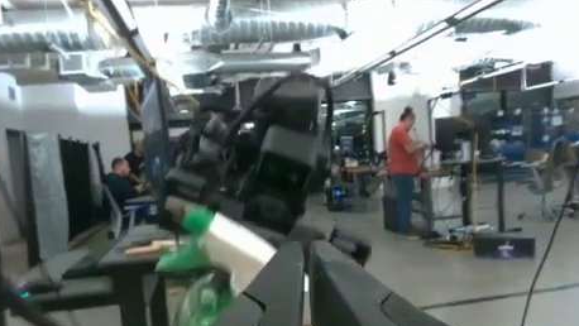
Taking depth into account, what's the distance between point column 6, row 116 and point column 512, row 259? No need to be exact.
Roughly 6.4 meters in a straight line.
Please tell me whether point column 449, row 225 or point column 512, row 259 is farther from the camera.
Looks like point column 449, row 225.
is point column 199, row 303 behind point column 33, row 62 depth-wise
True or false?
False.
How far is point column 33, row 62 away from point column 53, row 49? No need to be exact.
Just about 0.7 meters.
